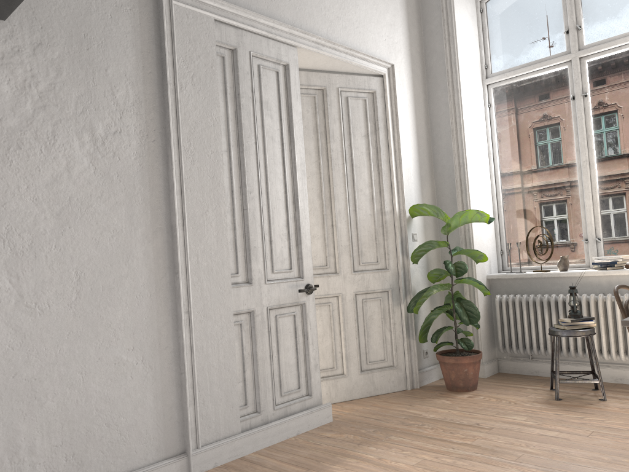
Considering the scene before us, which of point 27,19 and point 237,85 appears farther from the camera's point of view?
point 237,85

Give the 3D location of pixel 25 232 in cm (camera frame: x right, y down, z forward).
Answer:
(-139, -4, 262)

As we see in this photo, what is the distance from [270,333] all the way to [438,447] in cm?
130

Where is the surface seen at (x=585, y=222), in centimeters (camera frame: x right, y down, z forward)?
(244, -17, 489)

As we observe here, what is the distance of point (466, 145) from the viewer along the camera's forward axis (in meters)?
5.16

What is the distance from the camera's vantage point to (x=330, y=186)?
15.3ft

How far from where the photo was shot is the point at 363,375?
4644mm

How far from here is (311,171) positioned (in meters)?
4.60

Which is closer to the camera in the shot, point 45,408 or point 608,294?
point 45,408

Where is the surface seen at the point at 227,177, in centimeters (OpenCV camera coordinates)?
(-57, -41, 359)

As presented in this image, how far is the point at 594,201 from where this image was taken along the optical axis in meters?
4.84

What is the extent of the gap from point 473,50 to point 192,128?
3.35m

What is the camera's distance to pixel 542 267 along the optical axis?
5.16m

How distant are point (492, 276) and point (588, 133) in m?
1.54

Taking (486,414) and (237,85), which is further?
(486,414)

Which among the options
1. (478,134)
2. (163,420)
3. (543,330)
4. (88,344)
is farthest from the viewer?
(478,134)

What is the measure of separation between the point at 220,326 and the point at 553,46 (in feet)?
13.2

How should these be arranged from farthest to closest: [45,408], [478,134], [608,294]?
[478,134] → [608,294] → [45,408]

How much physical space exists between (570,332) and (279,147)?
2607 millimetres

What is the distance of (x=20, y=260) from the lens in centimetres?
260

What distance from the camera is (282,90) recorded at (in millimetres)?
4016

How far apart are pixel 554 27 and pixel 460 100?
42.3 inches

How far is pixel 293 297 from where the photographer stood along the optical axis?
3910 millimetres
